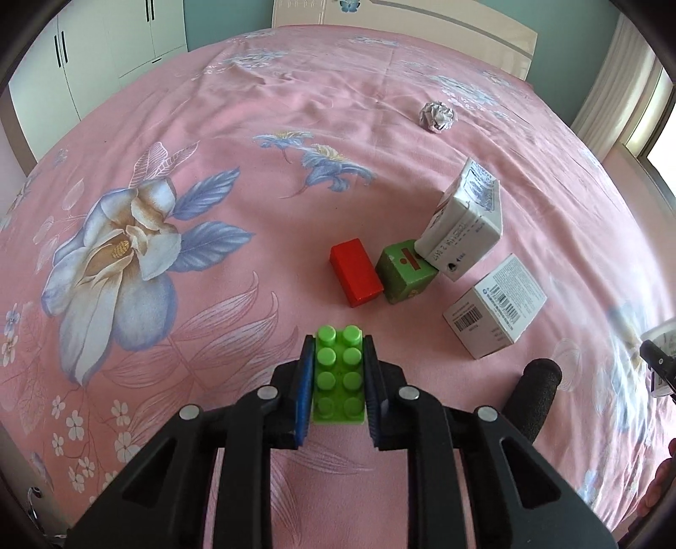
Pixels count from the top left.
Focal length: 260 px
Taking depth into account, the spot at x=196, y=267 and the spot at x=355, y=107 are 30.8 cm apart.
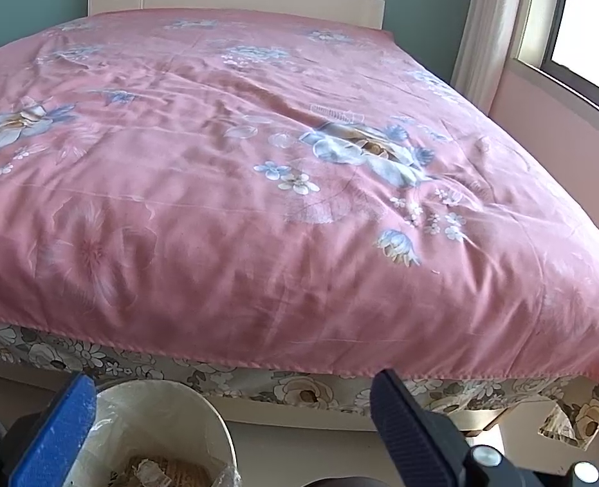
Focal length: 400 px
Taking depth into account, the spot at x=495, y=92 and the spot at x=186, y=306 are 211.7 cm apart.
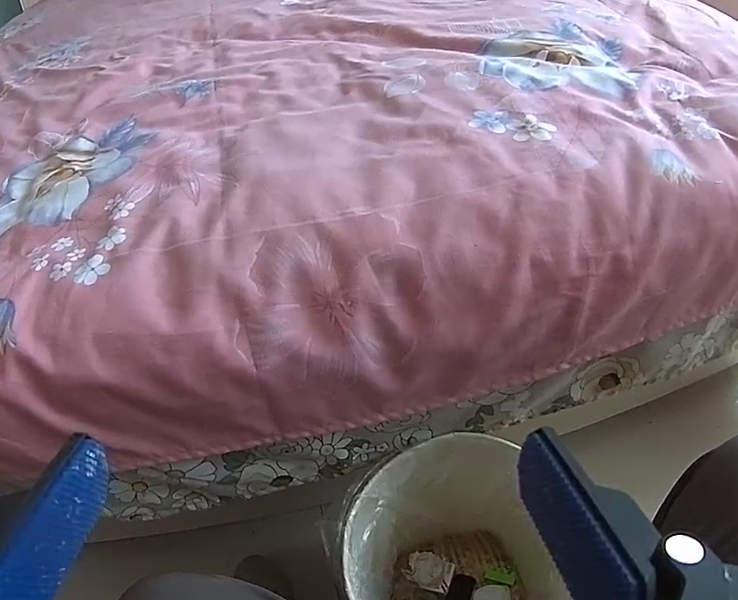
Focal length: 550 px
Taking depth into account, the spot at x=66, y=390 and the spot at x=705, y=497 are 51.0 cm apart.
